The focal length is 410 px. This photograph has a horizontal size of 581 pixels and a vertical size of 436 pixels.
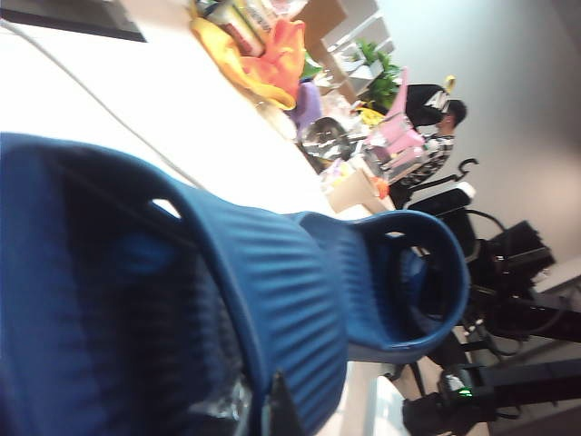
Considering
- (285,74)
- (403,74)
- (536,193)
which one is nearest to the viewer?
(285,74)

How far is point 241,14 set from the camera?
0.798 meters

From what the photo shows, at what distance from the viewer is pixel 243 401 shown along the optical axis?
0.273 ft

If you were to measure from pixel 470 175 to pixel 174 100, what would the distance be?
3684 millimetres

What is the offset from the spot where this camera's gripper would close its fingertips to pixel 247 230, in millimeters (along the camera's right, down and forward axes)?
(-6, -34, 31)

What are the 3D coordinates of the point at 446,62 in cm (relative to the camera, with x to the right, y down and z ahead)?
(122.8, -130.3, 344.1)

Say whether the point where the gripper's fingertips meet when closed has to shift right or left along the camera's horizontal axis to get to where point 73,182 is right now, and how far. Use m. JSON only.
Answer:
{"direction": "left", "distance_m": 0.058}

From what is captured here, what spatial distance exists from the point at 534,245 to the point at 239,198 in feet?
1.262

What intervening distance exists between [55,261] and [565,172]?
441.8 centimetres

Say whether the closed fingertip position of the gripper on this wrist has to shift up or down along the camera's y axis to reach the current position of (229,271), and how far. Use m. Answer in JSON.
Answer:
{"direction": "up", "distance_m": 0.024}

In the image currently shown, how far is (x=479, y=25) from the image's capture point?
10.840 ft

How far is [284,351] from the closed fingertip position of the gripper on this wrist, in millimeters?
25

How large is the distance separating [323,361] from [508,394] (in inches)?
23.08

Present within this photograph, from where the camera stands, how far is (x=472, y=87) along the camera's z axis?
3.521 meters

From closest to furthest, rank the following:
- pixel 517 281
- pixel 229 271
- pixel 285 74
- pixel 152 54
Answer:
pixel 229 271, pixel 517 281, pixel 152 54, pixel 285 74

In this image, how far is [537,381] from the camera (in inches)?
23.35

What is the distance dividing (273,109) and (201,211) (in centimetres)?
77.9

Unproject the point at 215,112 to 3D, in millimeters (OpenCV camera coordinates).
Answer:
(-140, -181, 697)

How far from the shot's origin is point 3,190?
4.33 inches

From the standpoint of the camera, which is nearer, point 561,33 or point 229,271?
point 229,271

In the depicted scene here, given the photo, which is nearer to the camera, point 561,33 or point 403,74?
point 403,74

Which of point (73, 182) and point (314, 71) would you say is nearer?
point (73, 182)

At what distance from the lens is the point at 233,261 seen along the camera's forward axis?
0.366 feet

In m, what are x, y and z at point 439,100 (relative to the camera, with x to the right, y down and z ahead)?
(0.634, -0.532, 1.855)

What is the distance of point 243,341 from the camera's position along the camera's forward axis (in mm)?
103

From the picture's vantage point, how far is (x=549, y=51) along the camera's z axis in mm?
3384

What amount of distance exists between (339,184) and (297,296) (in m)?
0.791
